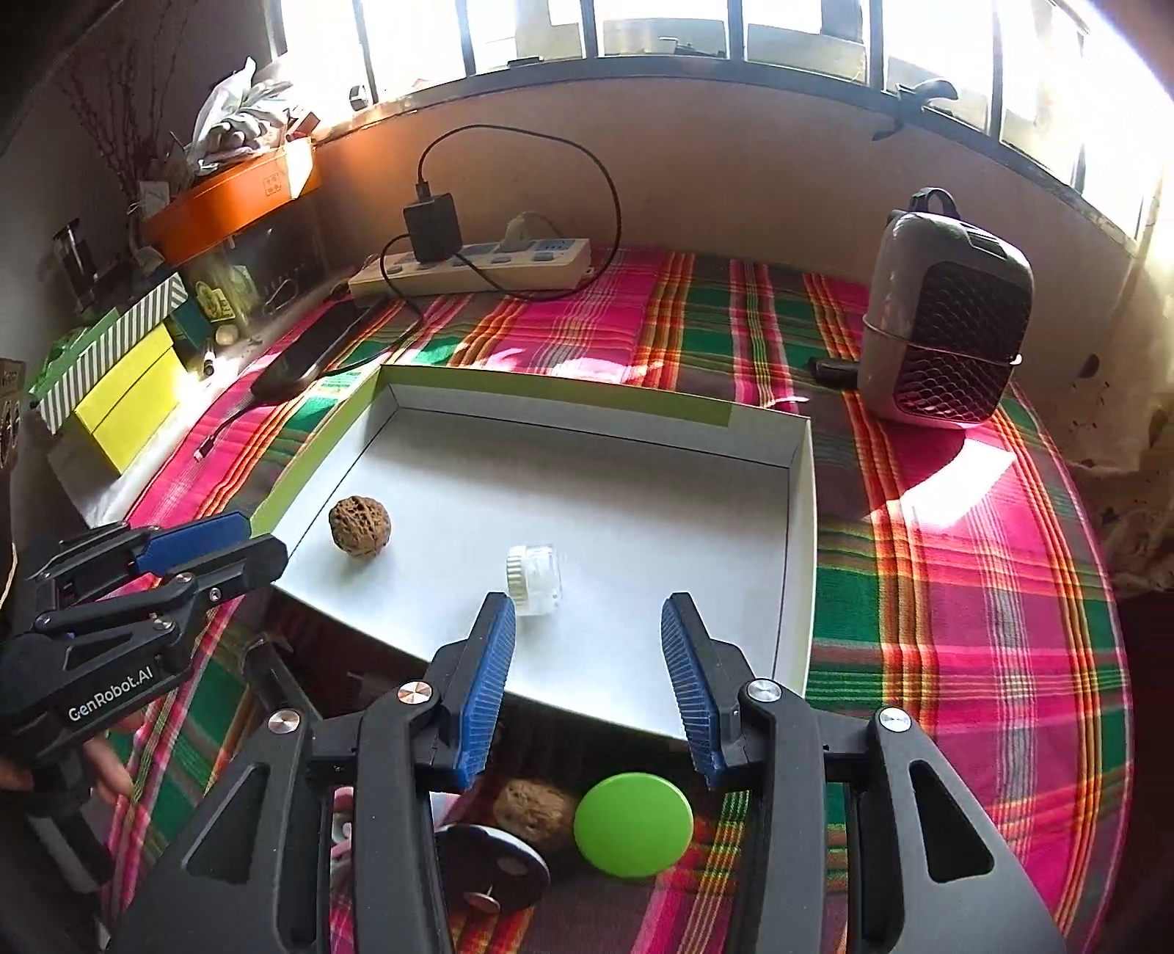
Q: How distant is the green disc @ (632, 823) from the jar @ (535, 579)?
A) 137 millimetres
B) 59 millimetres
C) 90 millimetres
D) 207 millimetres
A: C) 90 millimetres
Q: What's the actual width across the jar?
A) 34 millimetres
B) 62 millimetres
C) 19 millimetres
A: C) 19 millimetres
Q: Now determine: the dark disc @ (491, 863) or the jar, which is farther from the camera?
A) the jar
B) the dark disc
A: A) the jar
